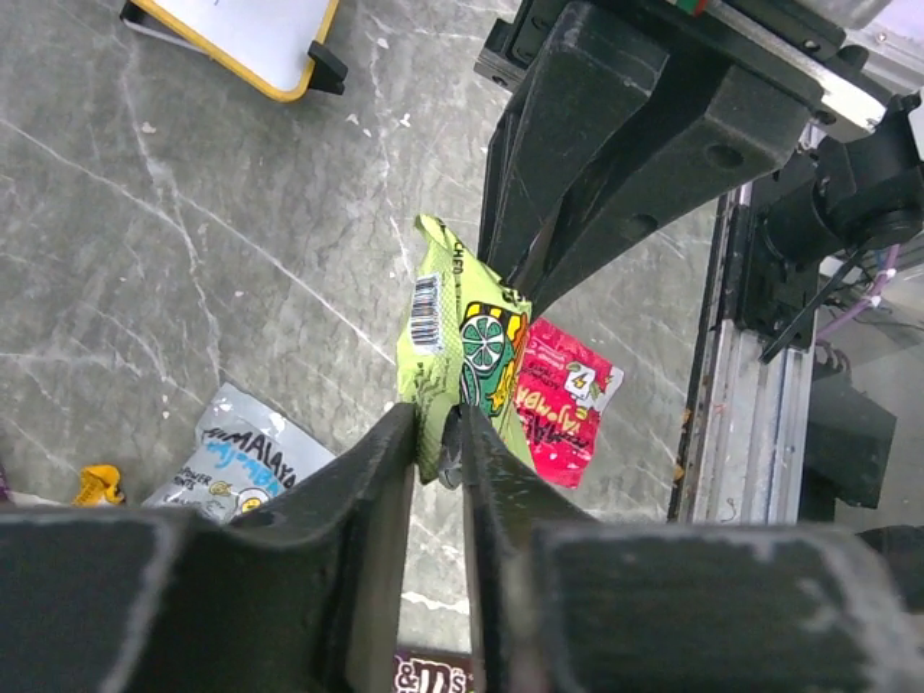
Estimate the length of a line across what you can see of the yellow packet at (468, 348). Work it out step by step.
Actual size ≈ 3.7 cm
Endpoints: (397, 349), (524, 348)
Size in pixels = √((524 − 397)² + (349 − 348)²) = 127 px
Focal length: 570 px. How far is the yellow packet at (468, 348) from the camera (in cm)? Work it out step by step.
Distance = focal length × actual size ÷ size in pixels = 570 × 3.7 ÷ 127 = 16.6 cm
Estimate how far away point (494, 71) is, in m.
0.189
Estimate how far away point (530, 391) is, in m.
0.412
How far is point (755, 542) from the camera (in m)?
0.033
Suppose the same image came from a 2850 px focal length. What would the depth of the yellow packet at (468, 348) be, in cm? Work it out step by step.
Distance = focal length × actual size ÷ size in pixels = 2850 × 3.7 ÷ 127 = 83.0 cm
